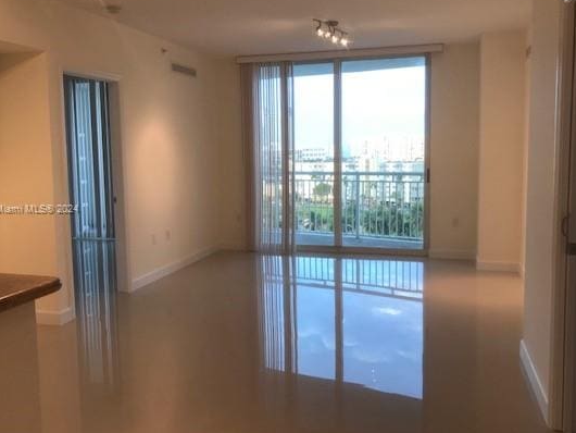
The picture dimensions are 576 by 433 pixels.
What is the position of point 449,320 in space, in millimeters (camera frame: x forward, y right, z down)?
(4302, 1217, 783)

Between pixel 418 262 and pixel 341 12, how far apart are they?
2.98 meters

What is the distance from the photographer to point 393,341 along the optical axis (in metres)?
3.88

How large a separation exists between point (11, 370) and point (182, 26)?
173 inches

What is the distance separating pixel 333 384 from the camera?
3183 mm

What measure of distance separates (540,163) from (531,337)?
990mm

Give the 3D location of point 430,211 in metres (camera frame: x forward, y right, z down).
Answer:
(6.68, 1.68, -0.06)

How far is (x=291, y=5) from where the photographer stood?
4.55m

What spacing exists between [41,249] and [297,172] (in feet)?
11.8

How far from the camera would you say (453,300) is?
4.84 meters

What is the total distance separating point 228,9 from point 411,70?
2768 millimetres

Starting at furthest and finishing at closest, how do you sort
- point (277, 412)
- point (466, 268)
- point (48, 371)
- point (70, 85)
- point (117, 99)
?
point (70, 85), point (466, 268), point (117, 99), point (48, 371), point (277, 412)

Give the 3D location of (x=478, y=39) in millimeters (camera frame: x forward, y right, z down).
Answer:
(6137, 2062, -1911)

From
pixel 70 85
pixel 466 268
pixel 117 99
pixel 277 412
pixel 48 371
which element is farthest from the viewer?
pixel 70 85

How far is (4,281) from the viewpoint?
1.47 m

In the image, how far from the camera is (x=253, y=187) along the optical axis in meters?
7.11

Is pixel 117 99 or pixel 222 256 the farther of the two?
pixel 222 256

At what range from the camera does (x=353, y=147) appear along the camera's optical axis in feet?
22.7

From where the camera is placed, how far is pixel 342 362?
3.51m

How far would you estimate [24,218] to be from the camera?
13.8 ft

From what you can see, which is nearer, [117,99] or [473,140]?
[117,99]

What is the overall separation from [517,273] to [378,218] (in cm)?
186

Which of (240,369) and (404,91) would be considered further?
(404,91)
